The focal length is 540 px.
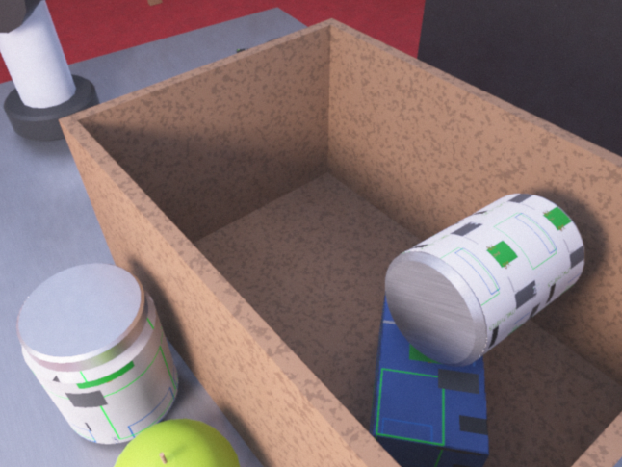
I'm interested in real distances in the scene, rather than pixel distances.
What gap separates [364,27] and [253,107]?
2.481 meters

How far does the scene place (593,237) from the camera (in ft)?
1.243

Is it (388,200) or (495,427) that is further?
(388,200)

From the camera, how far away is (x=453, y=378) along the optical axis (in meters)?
0.334

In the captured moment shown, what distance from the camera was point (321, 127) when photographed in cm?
56.1

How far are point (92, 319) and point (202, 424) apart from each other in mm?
96

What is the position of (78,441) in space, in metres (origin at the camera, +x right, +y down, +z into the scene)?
(-0.171, 0.153, 0.389)

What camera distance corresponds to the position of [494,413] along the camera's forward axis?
402 mm

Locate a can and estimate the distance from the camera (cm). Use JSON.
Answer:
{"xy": [483, 277], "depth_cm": 29.4}

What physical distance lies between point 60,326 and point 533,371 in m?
0.349

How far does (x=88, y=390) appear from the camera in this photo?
33.0 cm

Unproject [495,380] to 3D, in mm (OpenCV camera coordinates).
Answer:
(143, 114, 422)

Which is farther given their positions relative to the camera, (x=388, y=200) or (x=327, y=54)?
(x=388, y=200)

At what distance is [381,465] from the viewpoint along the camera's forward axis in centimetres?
20.8

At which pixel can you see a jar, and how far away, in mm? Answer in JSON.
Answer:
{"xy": [99, 351], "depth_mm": 317}

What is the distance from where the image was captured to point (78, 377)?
32.3 centimetres

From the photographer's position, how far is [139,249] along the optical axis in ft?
1.217

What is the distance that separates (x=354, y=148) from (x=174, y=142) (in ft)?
0.612

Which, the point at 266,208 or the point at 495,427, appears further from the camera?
the point at 266,208
